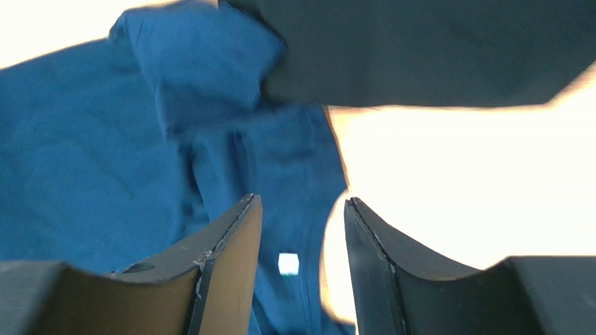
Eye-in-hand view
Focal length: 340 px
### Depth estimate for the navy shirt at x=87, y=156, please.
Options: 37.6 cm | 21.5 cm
37.6 cm

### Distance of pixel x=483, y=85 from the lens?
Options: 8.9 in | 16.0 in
8.9 in

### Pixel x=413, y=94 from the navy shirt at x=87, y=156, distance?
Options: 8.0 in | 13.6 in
13.6 in

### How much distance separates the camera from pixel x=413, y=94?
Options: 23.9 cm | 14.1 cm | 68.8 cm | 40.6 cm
23.9 cm

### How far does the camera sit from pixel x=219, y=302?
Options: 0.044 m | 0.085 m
0.085 m

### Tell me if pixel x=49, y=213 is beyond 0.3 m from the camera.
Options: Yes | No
Yes

